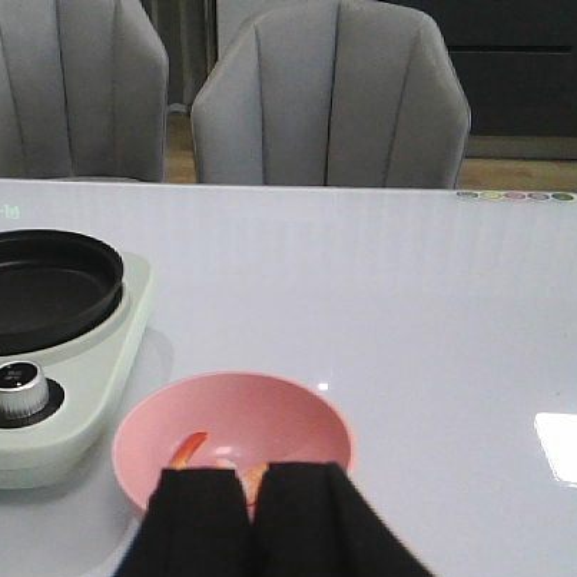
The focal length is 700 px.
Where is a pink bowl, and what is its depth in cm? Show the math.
Position in the image: (259, 418)
Opposite edges: (114, 454), (334, 409)
Apparent size = √((334 − 114)² + (454 − 409)²) = 225 px
Real size ≈ 12.8 cm
Depth = focal length × real size ÷ apparent size = 700 × 12.8 ÷ 225 = 39.8 cm
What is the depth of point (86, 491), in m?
0.434
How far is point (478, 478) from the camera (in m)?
0.441
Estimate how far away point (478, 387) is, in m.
0.524
